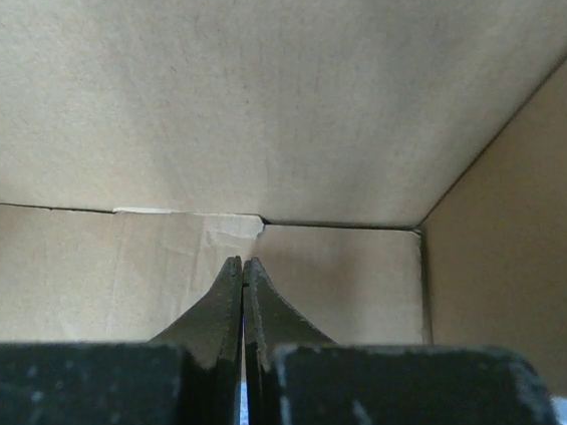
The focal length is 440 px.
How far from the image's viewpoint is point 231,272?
127mm

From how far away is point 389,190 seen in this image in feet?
0.494

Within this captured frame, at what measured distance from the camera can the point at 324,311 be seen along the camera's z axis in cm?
16.6

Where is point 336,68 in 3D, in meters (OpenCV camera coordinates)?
(0.012, -0.033, 0.101)

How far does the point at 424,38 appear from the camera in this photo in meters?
0.092

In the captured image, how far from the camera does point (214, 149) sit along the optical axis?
133mm

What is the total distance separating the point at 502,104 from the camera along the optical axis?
0.110 meters

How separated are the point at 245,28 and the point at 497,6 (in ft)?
0.159

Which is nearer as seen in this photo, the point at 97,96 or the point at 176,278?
the point at 97,96

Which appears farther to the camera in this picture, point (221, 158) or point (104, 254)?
point (104, 254)

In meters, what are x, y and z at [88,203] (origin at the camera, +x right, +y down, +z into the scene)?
(-0.080, -0.004, 0.173)

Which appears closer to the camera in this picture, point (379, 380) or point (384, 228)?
point (379, 380)

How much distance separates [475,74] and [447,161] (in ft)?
0.119

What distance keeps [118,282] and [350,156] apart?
0.336 ft

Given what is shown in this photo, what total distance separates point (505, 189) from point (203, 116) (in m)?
0.082

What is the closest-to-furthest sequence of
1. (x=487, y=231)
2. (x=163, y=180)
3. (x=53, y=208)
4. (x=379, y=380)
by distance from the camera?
1. (x=379, y=380)
2. (x=487, y=231)
3. (x=163, y=180)
4. (x=53, y=208)

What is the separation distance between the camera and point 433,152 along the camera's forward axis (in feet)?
0.426

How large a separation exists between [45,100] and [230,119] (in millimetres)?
51

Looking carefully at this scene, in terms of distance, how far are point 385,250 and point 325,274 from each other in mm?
25

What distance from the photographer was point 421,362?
0.034 metres

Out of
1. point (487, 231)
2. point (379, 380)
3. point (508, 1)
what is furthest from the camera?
point (487, 231)

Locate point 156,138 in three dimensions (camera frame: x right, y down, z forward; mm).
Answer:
(-39, -22, 129)

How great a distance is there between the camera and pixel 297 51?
96mm
